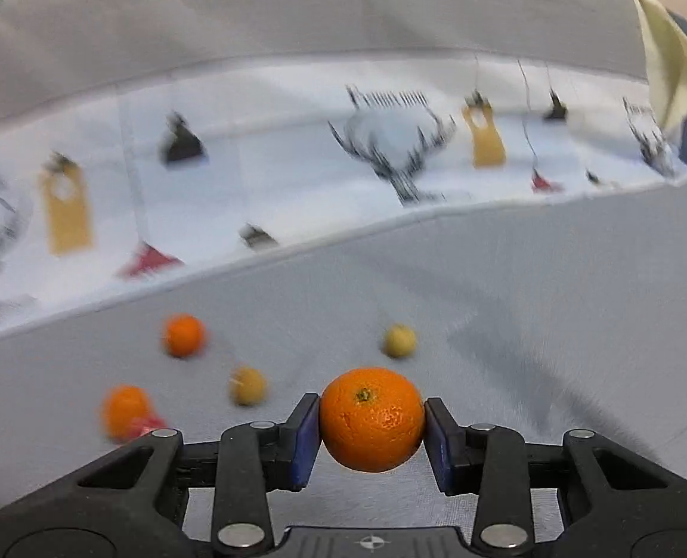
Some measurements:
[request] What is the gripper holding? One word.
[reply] Orange
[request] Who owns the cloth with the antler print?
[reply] Can't tell from the photo.
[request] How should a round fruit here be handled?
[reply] Grip it gently around its sides so it doesn't get bruised or roll away.
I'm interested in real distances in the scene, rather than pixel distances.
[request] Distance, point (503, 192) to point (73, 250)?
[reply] Roughly 24.2 inches in a straight line.
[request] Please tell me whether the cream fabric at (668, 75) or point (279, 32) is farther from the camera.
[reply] The farther one is the cream fabric at (668, 75).
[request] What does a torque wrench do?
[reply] It tightens a bolt or nut to a chosen amount of turning force.
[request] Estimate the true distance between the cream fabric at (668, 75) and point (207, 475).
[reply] 46.7 inches or so.
